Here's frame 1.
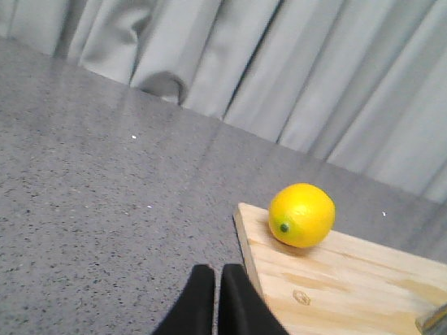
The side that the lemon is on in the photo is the right.
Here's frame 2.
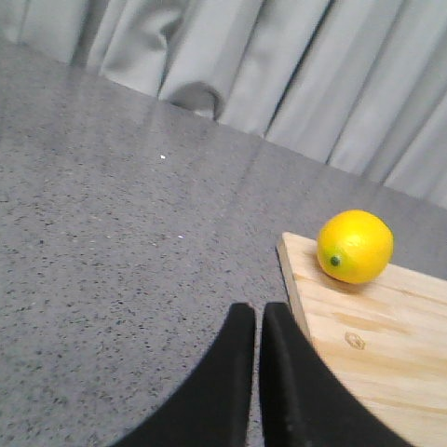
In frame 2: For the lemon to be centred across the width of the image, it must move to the left.
